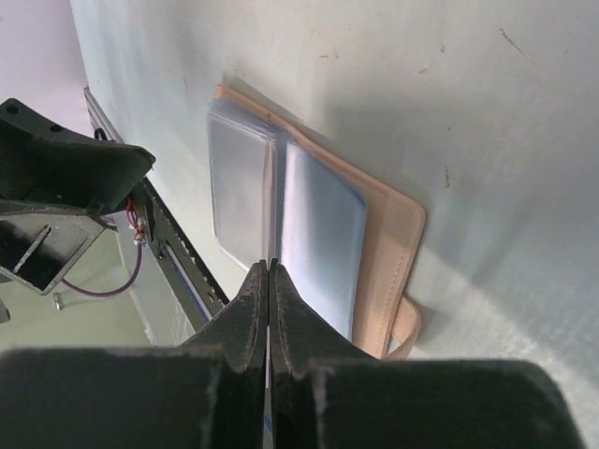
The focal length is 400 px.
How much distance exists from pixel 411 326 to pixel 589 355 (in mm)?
59

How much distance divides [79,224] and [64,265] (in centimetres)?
4.1

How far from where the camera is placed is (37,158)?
0.882ft

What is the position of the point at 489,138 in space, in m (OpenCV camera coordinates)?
(0.052, -0.023, 0.113)

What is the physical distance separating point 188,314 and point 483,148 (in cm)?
43.1

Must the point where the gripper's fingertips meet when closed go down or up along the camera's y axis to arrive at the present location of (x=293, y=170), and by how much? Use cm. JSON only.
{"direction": "up", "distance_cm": 4.1}

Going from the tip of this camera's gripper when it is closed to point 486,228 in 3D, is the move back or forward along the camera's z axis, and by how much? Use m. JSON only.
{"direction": "back", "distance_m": 0.027}

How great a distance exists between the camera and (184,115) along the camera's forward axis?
31.5 centimetres

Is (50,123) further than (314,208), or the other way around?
(50,123)

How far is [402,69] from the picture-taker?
0.428 feet

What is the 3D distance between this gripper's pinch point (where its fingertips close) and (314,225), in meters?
0.040

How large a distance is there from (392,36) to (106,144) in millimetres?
191

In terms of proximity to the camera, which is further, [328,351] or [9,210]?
[9,210]

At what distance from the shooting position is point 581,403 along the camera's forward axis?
113 mm

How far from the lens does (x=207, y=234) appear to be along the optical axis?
0.350 meters

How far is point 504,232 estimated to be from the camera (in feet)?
0.386

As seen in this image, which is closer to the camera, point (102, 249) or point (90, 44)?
point (90, 44)

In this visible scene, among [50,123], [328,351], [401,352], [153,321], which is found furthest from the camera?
[153,321]

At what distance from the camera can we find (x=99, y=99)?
0.630 metres

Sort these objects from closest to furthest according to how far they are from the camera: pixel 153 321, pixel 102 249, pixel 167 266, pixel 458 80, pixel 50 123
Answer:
pixel 458 80, pixel 50 123, pixel 167 266, pixel 153 321, pixel 102 249

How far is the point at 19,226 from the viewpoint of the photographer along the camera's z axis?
0.223 metres

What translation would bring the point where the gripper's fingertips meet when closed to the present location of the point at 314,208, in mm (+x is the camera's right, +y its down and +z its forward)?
(18, -24, 28)

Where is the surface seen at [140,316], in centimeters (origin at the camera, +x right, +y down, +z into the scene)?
(-39.5, 22.9, 97.7)

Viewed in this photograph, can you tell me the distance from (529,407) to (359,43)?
13.5 centimetres

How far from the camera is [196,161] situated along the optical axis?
0.323 metres

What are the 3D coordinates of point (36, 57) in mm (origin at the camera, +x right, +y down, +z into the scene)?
(-460, -293, 672)

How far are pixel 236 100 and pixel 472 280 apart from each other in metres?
0.155
